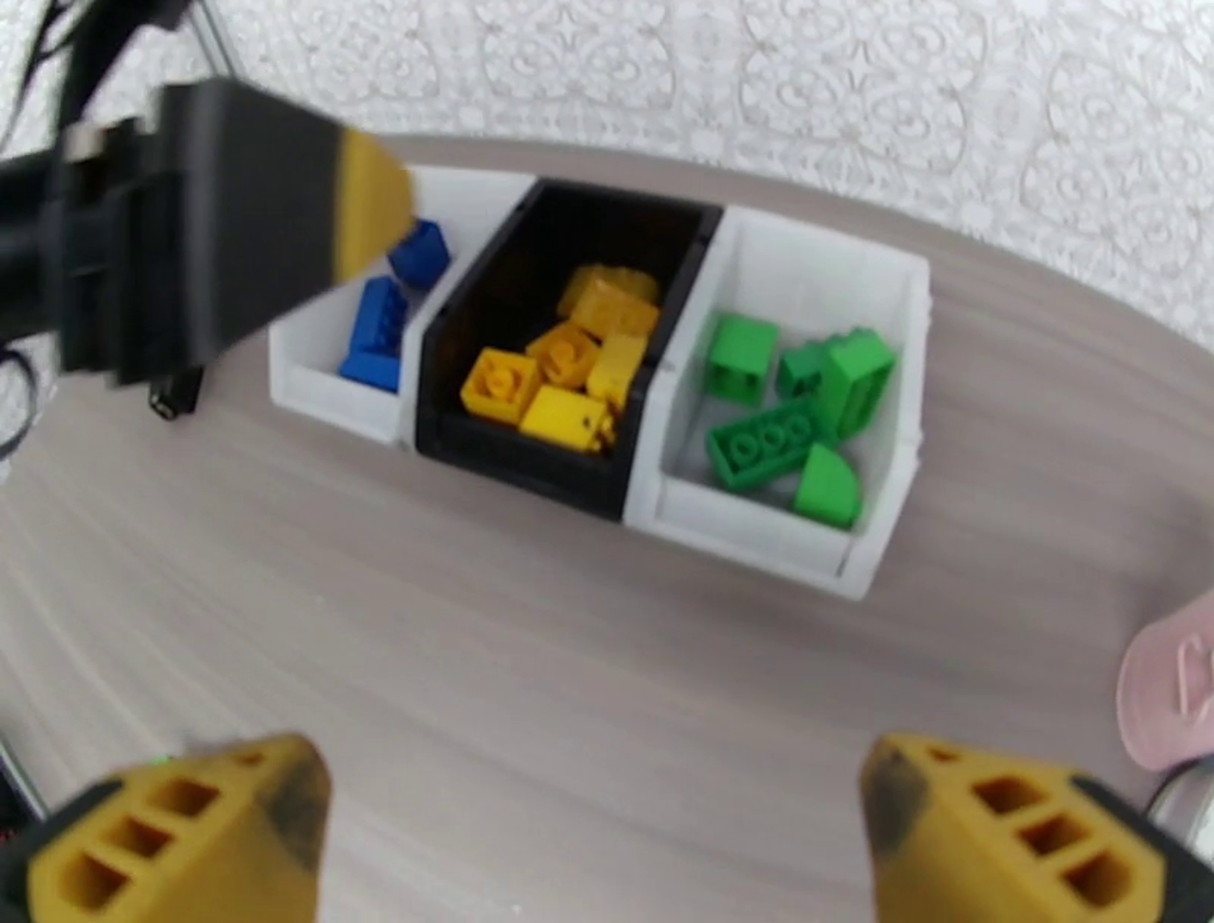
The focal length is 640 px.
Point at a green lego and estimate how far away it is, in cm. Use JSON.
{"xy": [744, 340], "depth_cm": 34.1}
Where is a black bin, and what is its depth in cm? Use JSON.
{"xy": [566, 225], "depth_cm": 38.0}
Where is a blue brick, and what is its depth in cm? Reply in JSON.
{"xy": [419, 257], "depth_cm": 40.9}
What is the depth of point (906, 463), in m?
0.247
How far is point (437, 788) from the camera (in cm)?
27.1
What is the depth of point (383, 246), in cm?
13.5
